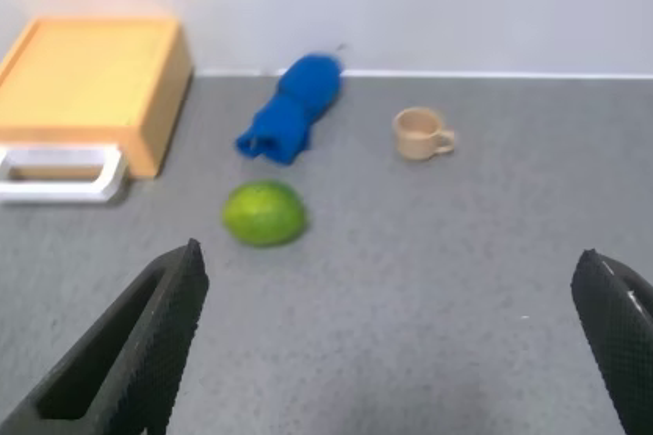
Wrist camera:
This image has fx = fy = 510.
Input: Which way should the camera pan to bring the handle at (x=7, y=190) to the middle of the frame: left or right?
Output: Left
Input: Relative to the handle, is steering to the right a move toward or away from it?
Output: Away from
